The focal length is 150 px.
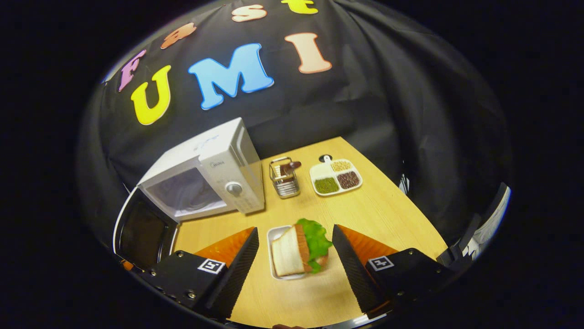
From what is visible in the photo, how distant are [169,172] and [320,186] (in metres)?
0.45

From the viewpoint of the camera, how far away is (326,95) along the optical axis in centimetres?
60.1

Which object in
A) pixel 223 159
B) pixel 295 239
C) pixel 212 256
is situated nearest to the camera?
pixel 212 256

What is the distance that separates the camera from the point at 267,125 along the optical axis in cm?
62.9

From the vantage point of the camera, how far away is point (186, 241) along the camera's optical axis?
0.35 meters

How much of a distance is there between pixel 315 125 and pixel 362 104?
11.28 inches

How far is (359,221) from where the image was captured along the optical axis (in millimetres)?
312

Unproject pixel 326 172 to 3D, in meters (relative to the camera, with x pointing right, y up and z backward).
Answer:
(0.110, -0.020, -0.474)

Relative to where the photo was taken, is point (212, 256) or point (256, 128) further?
point (256, 128)

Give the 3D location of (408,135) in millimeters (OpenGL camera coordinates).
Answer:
(575, 182, -547)

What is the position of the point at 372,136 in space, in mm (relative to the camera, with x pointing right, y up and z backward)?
(412, 184, -663)

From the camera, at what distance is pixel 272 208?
0.42 metres

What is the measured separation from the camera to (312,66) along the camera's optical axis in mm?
521

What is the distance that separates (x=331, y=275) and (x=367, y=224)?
0.529 ft

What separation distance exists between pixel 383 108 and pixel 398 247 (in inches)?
28.72

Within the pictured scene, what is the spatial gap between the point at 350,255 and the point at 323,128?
2.183 ft

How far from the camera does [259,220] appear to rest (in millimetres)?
393

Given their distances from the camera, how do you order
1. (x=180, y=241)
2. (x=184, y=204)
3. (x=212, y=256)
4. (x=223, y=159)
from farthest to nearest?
(x=184, y=204)
(x=180, y=241)
(x=223, y=159)
(x=212, y=256)

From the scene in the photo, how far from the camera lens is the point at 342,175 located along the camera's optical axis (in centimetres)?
44.4

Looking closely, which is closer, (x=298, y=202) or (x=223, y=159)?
(x=223, y=159)

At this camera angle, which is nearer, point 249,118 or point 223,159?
point 223,159

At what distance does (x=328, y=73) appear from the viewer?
0.54 m

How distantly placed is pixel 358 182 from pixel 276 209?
0.859 feet
